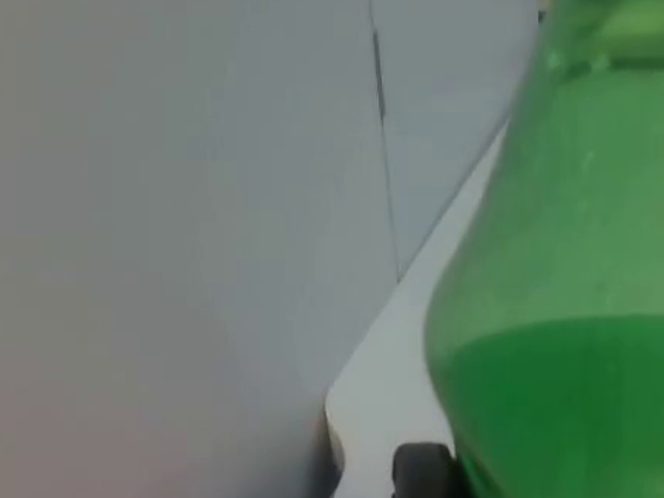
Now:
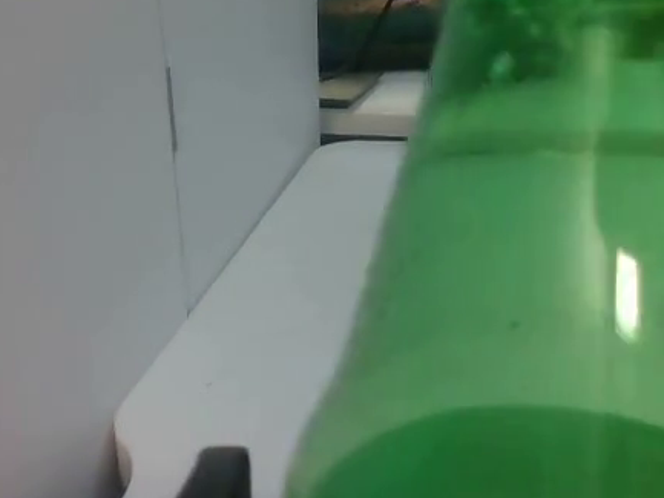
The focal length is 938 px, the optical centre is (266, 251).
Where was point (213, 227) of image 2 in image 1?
[422, 186]
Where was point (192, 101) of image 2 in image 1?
[398, 59]
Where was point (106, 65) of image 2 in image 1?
[307, 44]
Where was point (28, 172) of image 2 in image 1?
[231, 173]
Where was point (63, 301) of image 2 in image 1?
[270, 293]
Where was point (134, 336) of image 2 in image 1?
[341, 314]
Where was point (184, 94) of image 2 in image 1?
[390, 53]
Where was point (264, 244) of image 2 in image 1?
[477, 196]
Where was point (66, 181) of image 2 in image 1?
[270, 173]
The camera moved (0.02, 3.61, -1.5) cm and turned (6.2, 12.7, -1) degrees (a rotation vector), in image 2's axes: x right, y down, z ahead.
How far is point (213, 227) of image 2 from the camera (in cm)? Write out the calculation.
Match in image 1: (422, 186)
Lens distortion: small
Corrected for the turn = (422, 186) rotated by (-6.2, -12.7, 1) degrees = (213, 289)
Disparity in y = 289 - 227 = 62 px
Pixels from centre = 289 - 251 = 38 px
Depth = (focal length * move down - pixels from centre * move ahead) / disparity = (938 * 3.61 - 38 * (-1.5)) / 62 = (3386.18 - (-57)) / 62 = 3443.18 / 62 = 55.5 cm
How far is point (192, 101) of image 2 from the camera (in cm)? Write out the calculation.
Match in image 1: (398, 59)
Lens distortion: small
Corrected for the turn = (398, 59) rotated by (-6.2, -12.7, 1) degrees = (191, 165)
Disparity in y = 165 - 101 = 64 px
Pixels from centre = 165 - 251 = -86 px
Depth = (focal length * move down - pixels from centre * move ahead) / disparity = (938 * 3.61 - (-86) * (-1.5)) / 64 = (3386.18 - 129) / 64 = 3257.18 / 64 = 50.9 cm
